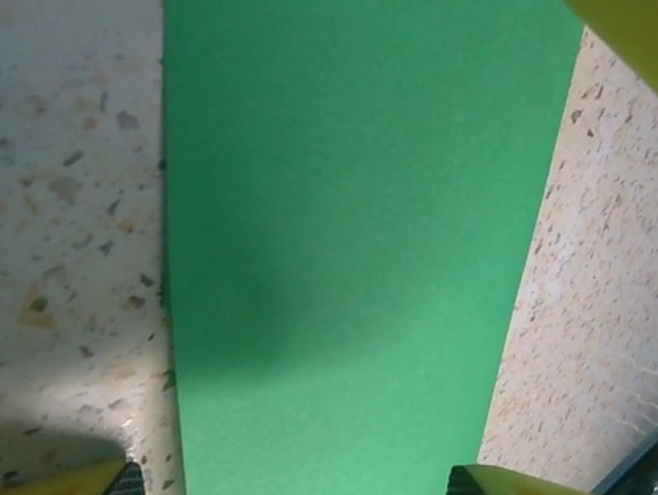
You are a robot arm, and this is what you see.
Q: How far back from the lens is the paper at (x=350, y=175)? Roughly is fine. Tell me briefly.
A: Close to 98 mm.
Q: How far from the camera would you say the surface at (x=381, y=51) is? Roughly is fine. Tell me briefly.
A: Estimated at 92 mm.
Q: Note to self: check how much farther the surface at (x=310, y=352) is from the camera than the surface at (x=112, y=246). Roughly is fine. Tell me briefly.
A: Close to 37 mm.
